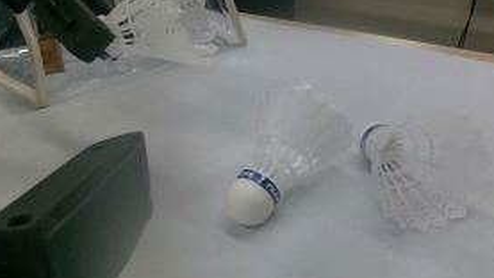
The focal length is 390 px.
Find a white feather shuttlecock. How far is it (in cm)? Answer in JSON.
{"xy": [161, 11], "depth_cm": 21.0}
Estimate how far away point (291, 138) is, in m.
0.21
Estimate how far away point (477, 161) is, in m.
0.20
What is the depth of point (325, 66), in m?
0.42
